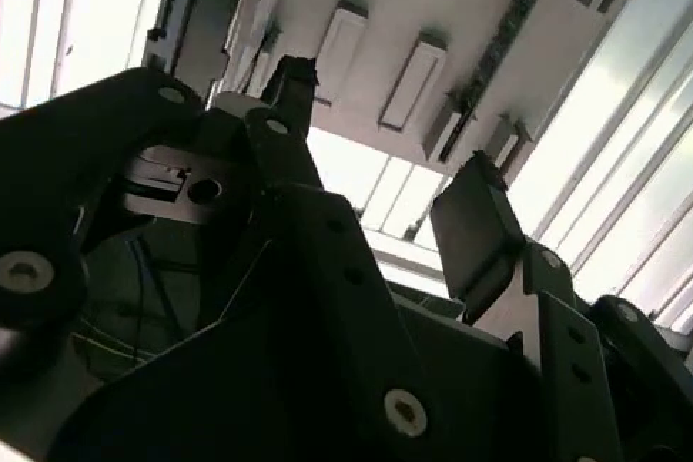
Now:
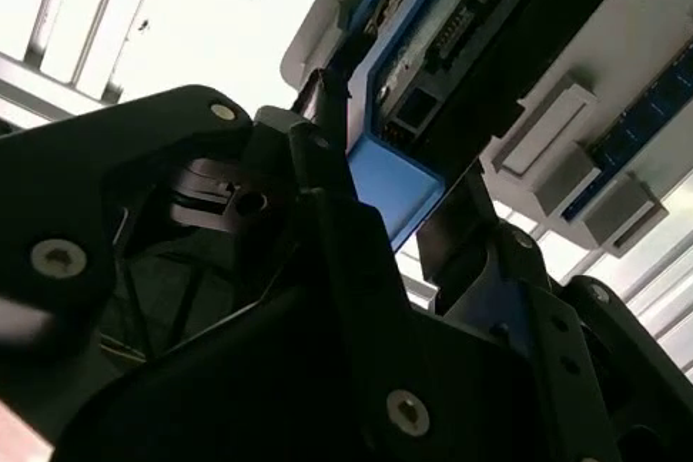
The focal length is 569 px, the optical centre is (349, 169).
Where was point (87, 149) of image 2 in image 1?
on the gripper
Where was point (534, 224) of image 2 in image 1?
[434, 174]
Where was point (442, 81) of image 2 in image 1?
[165, 43]
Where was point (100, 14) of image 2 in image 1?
[31, 47]
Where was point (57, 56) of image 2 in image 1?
[5, 86]
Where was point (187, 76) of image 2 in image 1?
hidden
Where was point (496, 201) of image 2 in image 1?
[394, 157]
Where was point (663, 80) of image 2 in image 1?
[501, 27]
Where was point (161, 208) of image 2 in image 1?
on the gripper
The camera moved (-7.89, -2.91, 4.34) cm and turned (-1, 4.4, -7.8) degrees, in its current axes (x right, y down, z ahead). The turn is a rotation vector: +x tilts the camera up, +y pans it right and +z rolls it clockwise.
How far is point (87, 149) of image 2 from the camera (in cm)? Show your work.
Match in image 1: it moves with the camera, so can't triangulate
Estimated depth ~ 8.1 cm
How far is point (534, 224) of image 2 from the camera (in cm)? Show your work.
Match in image 1: (434, 174)
Lens distortion: small
Without the rotation = (434, 174) rotated by (1, -4.4, 7.8) degrees = (389, 173)
Disparity in x = 389 - 534 = -145 px
Pixels from centre = 389 - 349 = 40 px
Depth = (focal length * move right - pixels from centre * move ahead) / disparity = (569 * (-7.89) - 40 * 4.34) / (-145) = (-4489.41 - 173.6) / (-145) = -4663.01 / (-145) = 32.2 cm
